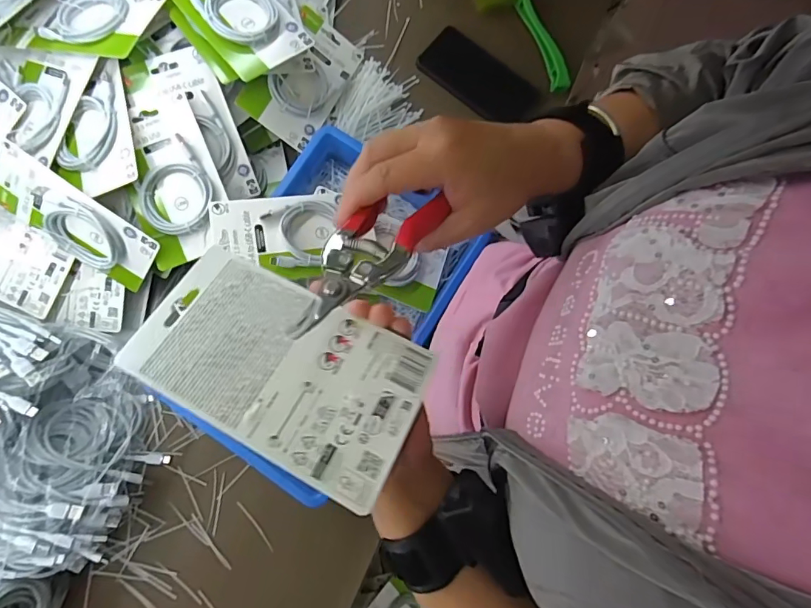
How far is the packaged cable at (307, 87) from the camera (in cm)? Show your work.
Edges: (346, 39), (263, 127)
Actual span across the line of sight ~ 15.3 cm
Span in pixels = sqrt((346 - 263)**2 + (127 - 39)**2) = 121 px
Focal length ~ 460 px
Depth = focal length * actual span / span in pixels = 460 * 15.3 / 121 = 58.2 cm
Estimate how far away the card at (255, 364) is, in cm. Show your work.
Edges: (157, 306), (404, 443)
Actual span across the line of sight ~ 17.5 cm
Span in pixels = sqrt((404 - 157)**2 + (443 - 306)**2) = 282 px
Depth = focal length * actual span / span in pixels = 460 * 17.5 / 282 = 28.5 cm
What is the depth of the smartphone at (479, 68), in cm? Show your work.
Edges: (429, 43), (530, 119)
Actual span across the line of sight ~ 17.7 cm
Span in pixels = sqrt((530 - 429)**2 + (119 - 43)**2) = 126 px
Depth = focal length * actual span / span in pixels = 460 * 17.7 / 126 = 64.6 cm
